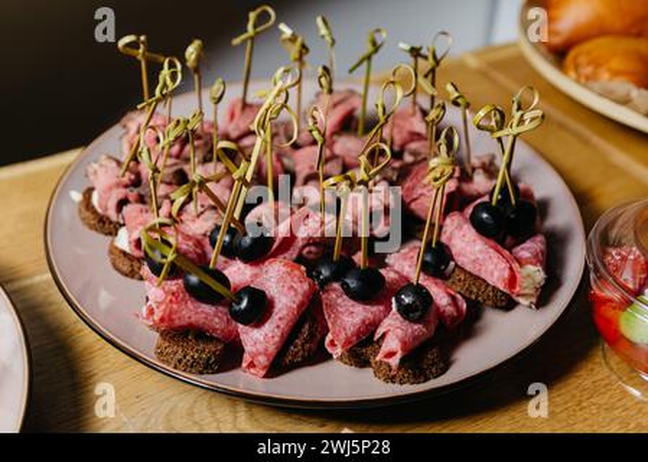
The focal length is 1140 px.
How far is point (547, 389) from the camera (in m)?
0.560
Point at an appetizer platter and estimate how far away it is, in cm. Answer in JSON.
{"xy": [318, 227], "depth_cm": 58.0}
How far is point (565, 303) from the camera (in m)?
0.566
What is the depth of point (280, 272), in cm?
55.3
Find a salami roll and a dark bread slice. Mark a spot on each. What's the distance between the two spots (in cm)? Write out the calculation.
Salami roll: at (277, 312), depth: about 54.0 cm
Dark bread slice: at (413, 367), depth: about 53.3 cm
Offset in the image plane: about 6.8 cm
Depth offset = 54.0 - 53.3 = 0.7 cm
Total distance = sqrt(offset in the image plane^2 + depth offset^2) = sqrt(6.8^2 + 0.7^2) = 6.8 cm
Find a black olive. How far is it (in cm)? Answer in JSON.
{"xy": [329, 270], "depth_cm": 55.9}
